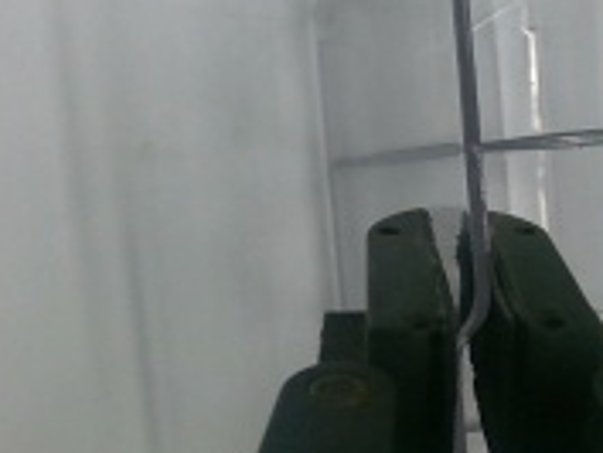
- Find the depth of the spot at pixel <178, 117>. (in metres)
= 0.171
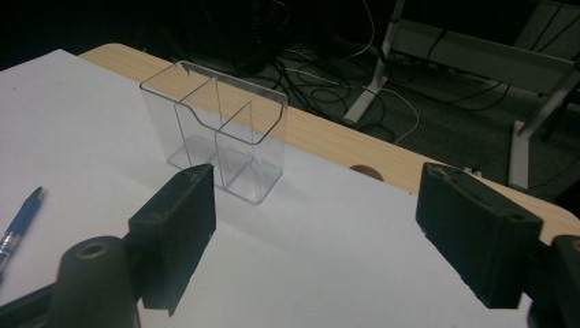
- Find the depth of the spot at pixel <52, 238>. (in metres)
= 0.272
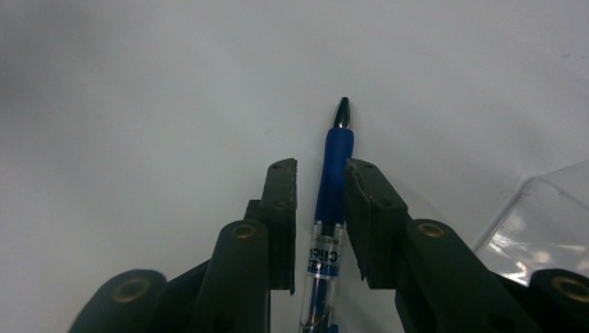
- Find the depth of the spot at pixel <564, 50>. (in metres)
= 0.133
